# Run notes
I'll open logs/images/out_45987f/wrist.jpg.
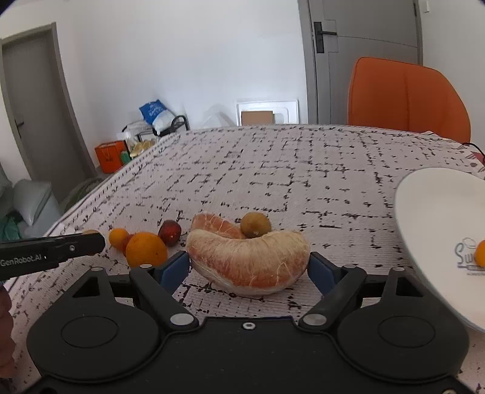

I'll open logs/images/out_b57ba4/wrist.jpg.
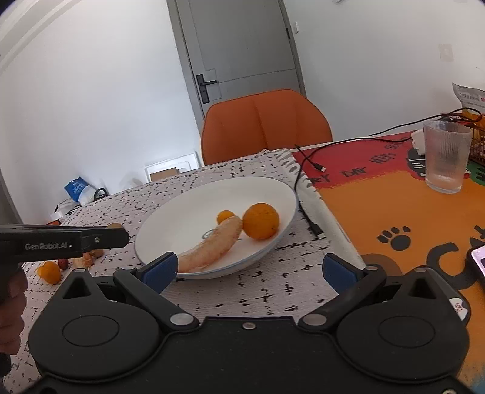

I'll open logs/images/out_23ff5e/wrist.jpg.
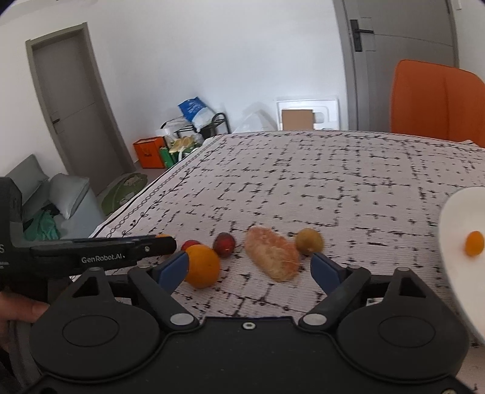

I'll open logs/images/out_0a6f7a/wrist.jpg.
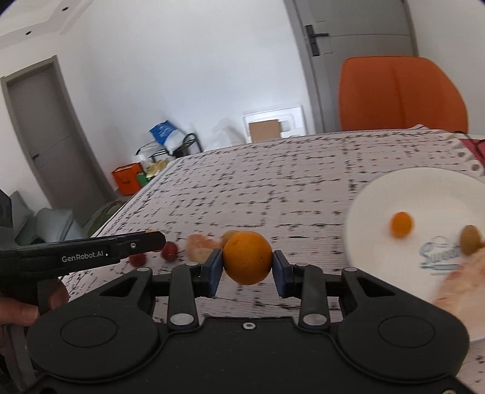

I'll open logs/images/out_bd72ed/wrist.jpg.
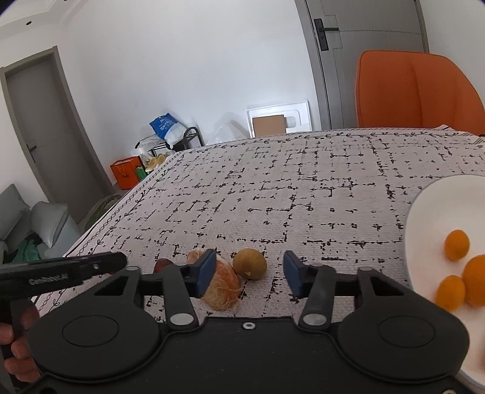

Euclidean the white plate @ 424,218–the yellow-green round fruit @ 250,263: 0.146 metres
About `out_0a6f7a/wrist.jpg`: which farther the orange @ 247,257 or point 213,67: point 213,67
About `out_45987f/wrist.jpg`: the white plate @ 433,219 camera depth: 0.170 metres
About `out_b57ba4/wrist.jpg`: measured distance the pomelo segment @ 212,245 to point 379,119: 0.938 metres
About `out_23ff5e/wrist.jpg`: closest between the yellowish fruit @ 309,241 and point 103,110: the yellowish fruit @ 309,241
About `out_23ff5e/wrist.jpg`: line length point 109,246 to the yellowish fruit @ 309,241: 0.163 metres
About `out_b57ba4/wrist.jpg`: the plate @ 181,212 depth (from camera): 0.330 metres
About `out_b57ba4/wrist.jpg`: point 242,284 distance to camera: 0.210 metres
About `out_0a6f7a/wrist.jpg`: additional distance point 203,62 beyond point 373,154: 1.188 metres
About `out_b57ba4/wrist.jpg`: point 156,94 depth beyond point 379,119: 0.707 metres
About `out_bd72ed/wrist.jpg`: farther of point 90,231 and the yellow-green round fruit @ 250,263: point 90,231
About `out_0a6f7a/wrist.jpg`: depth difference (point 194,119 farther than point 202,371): 1.801 metres
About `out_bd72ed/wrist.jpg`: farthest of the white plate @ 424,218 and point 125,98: point 125,98
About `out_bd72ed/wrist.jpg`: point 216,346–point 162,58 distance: 2.045 metres
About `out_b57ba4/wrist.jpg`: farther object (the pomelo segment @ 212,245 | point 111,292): the pomelo segment @ 212,245
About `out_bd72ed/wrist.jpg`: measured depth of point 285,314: 0.147 metres
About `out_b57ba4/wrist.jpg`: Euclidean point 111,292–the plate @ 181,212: 0.260 metres
